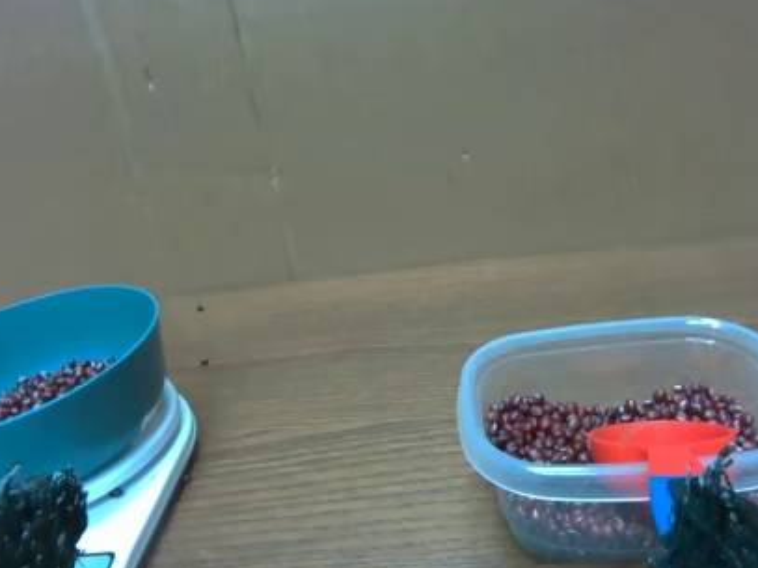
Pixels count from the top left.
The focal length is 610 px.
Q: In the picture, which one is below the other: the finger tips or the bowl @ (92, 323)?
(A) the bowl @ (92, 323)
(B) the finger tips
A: B
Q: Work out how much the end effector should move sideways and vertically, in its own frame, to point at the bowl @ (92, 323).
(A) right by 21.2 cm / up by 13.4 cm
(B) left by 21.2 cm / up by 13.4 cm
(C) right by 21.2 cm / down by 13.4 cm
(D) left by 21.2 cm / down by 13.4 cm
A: D
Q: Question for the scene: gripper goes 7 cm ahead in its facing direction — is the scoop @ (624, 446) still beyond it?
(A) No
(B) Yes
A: B
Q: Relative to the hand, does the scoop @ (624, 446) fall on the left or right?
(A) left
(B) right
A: B
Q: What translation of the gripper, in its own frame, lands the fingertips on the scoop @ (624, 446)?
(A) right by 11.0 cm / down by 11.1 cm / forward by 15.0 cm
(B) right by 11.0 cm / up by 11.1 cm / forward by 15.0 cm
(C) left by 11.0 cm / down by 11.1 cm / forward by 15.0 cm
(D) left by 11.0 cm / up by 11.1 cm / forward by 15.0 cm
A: A
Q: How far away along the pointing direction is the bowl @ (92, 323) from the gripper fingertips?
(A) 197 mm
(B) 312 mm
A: B
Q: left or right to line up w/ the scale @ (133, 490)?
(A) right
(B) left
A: B
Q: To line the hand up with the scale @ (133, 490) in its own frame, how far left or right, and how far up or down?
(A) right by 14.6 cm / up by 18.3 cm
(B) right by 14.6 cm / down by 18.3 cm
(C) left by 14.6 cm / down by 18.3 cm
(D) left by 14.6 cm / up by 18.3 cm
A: C
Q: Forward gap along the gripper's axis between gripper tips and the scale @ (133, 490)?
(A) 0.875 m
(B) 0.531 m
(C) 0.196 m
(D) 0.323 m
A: C
